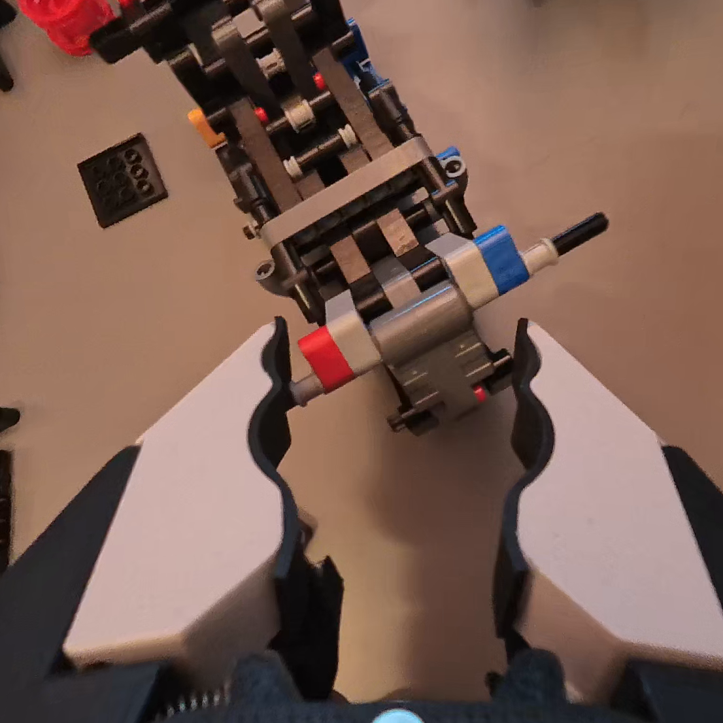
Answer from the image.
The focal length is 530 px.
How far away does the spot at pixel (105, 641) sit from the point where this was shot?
The distance between the camera and the spot at pixel (105, 641) comes out to 6.3 centimetres.

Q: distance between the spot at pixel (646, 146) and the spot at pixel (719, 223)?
The vector from the spot at pixel (646, 146) to the spot at pixel (719, 223) has a length of 4.1 centimetres.

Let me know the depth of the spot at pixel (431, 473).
The spot at pixel (431, 473) sits 19.5 centimetres from the camera.

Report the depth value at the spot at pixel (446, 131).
The spot at pixel (446, 131) has a depth from the camera of 21.6 centimetres.

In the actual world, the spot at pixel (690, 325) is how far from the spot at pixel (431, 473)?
The real-world distance between the spot at pixel (690, 325) and the spot at pixel (431, 473) is approximately 11.0 centimetres.

